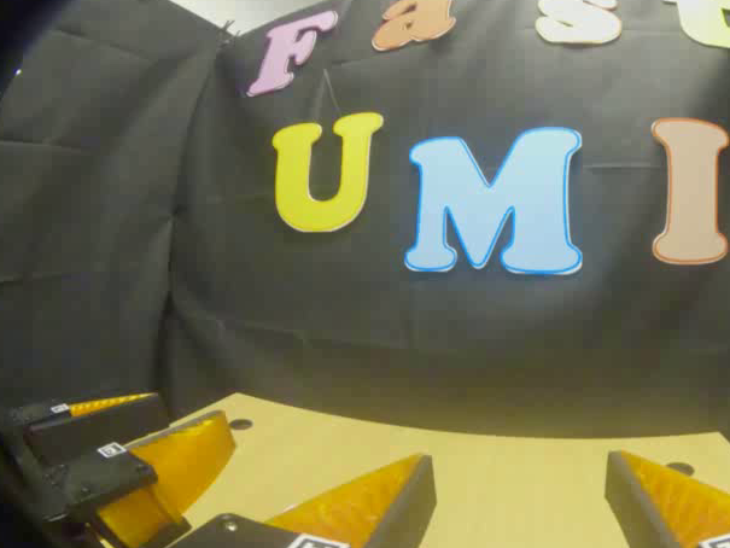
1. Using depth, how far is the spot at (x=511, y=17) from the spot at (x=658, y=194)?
563 mm.
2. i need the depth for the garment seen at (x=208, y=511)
Garment not found.
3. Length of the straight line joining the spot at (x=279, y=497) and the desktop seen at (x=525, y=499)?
328 mm.
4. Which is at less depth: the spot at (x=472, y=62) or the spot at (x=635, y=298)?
The spot at (x=635, y=298).
